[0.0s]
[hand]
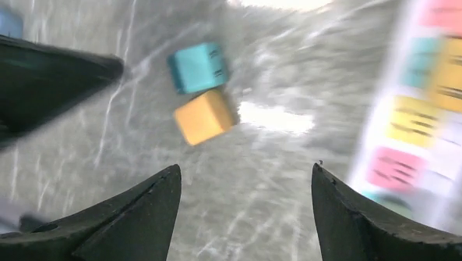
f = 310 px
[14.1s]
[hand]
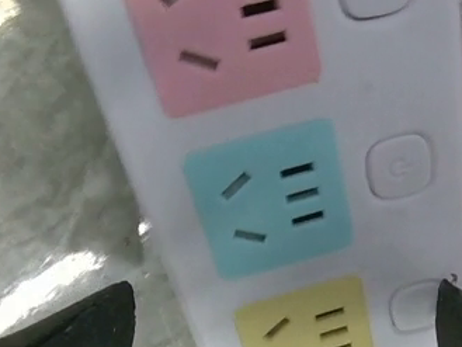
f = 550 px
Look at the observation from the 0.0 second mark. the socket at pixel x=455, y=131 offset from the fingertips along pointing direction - 0.063 meters.
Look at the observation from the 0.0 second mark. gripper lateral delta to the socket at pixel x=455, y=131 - Right by 0.150 meters.
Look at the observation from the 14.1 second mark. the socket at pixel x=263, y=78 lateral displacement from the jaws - Left by 0.003 meters.
